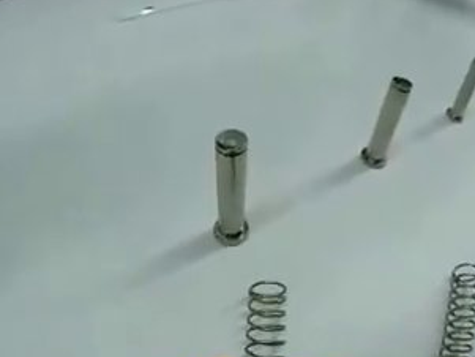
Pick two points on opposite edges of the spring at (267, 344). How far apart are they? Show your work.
Real span ≈ 1.6 cm
Opposite edges: (245, 343), (285, 345)
Apparent span = sqrt((285 - 245)^2 + (345 - 343)^2) = 40 px
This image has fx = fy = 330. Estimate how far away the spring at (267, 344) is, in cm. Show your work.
Distance = focal length * real span / apparent span = 330 * 1.6 / 40 = 13.2 cm
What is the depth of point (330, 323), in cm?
13.5
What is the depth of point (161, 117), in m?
0.211
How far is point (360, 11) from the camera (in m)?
0.398
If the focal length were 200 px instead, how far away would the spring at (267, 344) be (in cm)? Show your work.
Distance = focal length * real span / apparent span = 200 * 1.6 / 40 = 8.0 cm
